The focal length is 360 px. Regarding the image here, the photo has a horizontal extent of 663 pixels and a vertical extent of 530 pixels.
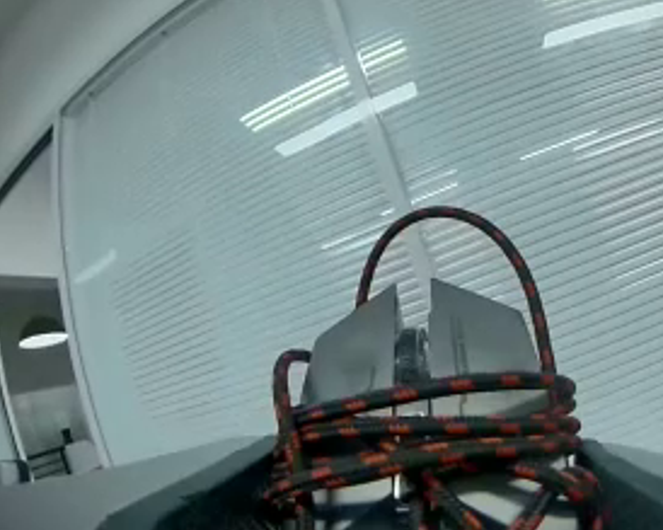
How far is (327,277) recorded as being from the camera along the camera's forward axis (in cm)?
82.0

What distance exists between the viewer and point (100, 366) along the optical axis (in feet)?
3.691

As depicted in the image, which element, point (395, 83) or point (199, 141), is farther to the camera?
point (199, 141)

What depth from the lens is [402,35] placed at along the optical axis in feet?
2.651

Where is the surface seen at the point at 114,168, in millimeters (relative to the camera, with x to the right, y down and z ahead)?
(-736, -314, 1176)

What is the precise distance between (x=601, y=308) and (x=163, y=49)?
1518mm

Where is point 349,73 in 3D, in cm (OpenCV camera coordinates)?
(2.9, -47.0, 84.3)

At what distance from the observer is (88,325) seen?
1.162 metres

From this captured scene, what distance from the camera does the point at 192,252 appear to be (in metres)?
0.988

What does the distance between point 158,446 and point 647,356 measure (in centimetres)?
126.0

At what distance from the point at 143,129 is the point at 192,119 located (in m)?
0.219

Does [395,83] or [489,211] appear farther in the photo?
[395,83]

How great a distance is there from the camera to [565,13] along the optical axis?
0.647 meters

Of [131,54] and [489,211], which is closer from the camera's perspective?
[489,211]

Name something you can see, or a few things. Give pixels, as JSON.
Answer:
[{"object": "red-and-black braided cable", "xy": [431, 475]}]

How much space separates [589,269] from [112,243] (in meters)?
1.321

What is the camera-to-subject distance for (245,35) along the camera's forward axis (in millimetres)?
1010

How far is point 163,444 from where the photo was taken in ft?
3.249
